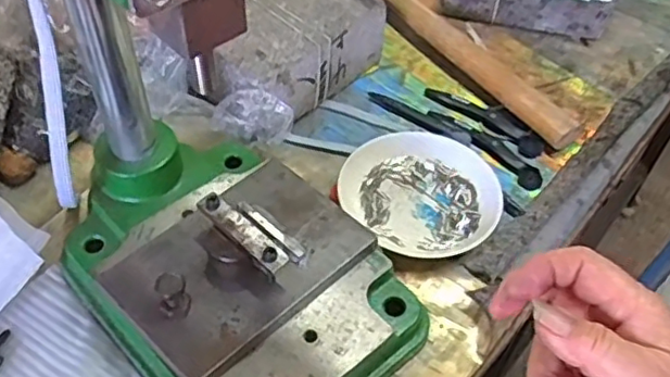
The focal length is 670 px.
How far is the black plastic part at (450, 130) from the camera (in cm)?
55.9
